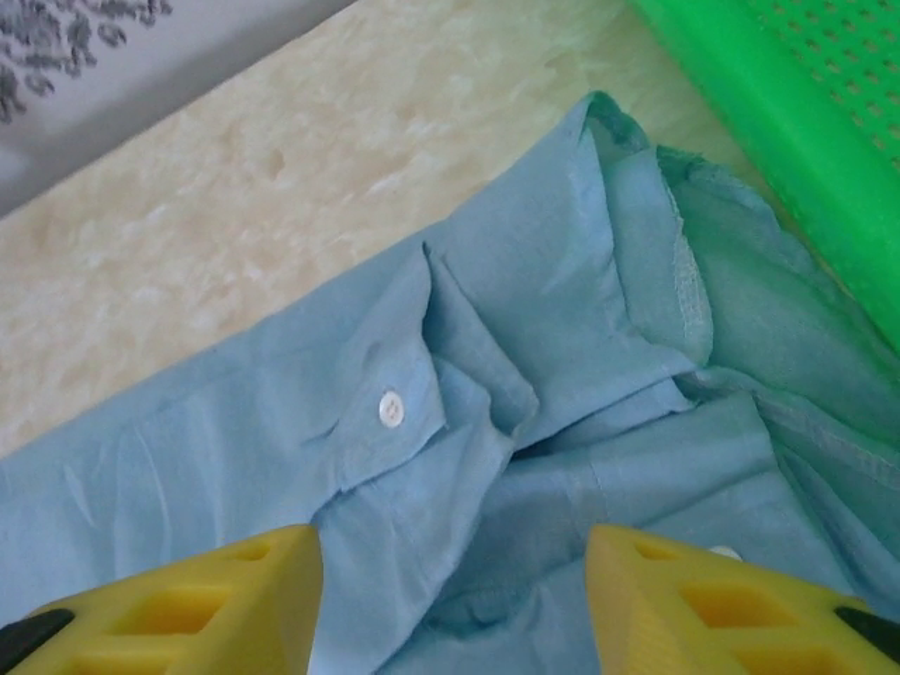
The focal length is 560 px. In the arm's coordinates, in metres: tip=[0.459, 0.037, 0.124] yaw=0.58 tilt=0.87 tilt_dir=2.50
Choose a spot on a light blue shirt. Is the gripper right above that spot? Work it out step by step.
Light blue shirt: pixel (661, 414)
Going straight down, the gripper lands at: (562, 549)
Error right in the picture ≈ 0.035 m
Error up in the picture ≈ 0.040 m
Picture right, in the arm's axes = (cos(yaw), sin(yaw)) = (cos(0.58), sin(0.58)) = (0.836, 0.548)
Picture up, in the arm's axes = (-sin(yaw), cos(yaw)) = (-0.548, 0.836)
Move = error right * picture right + error up * picture up = 0.035 * (0.836, 0.548) + 0.040 * (-0.548, 0.836) = (0.007, 0.053) m
Goal = tip + move = (0.459, 0.037) + (0.007, 0.053) = (0.466, 0.090) m
Length of the move = sqrt(0.007^2 + 0.053^2) = 0.053 m
Lined up (within 0.02 m)? 0.053 >= 0.02, so no
